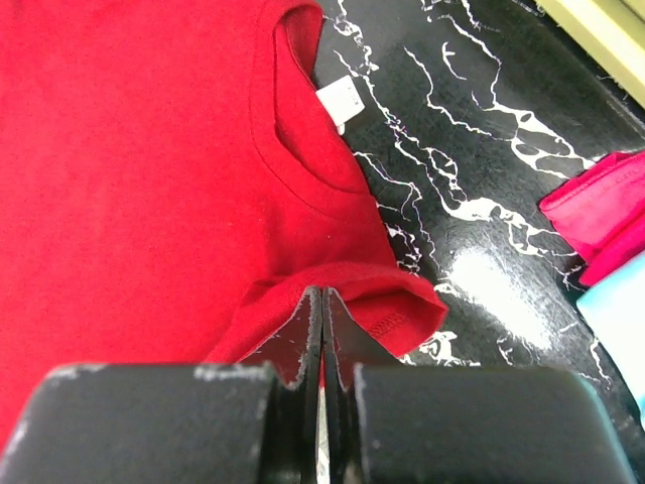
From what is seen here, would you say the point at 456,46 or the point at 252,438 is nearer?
the point at 252,438

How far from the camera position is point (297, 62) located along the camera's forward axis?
266 mm

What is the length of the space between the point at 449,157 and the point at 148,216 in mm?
240

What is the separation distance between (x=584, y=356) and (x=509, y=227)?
94mm

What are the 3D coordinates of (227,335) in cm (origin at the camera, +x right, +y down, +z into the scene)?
(-7.3, 6.5, 29.0)

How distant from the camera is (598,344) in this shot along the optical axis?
24.6 cm

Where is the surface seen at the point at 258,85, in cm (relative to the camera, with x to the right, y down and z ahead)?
(-5.0, -11.8, 28.9)

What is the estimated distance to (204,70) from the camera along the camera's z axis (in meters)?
0.302

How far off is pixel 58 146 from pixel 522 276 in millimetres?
389

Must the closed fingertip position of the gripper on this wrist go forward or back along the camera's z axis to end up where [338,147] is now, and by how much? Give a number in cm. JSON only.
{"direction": "forward", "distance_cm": 11.9}

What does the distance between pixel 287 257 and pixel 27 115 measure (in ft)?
0.902

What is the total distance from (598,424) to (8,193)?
46.4 centimetres

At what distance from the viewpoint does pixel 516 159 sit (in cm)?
25.0

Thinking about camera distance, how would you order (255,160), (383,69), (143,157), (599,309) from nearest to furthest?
(599,309)
(383,69)
(255,160)
(143,157)

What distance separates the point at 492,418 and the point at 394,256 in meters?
0.247

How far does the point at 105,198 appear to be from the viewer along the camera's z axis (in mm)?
335

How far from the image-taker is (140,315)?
0.336 m

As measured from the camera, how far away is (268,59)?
0.282m

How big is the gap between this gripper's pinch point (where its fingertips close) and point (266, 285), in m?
0.154

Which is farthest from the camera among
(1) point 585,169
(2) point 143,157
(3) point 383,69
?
(2) point 143,157

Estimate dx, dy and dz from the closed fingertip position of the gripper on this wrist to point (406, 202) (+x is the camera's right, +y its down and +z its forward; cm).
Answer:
(5.7, -5.0, 12.2)

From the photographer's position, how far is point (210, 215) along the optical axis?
310mm

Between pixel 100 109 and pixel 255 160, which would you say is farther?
pixel 100 109

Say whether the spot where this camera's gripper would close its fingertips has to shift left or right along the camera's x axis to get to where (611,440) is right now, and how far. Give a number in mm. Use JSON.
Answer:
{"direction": "right", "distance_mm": 24}

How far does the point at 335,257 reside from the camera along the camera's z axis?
0.282 metres

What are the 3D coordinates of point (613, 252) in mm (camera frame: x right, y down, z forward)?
(160, 4, 218)

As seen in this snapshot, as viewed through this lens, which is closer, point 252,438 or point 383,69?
point 252,438
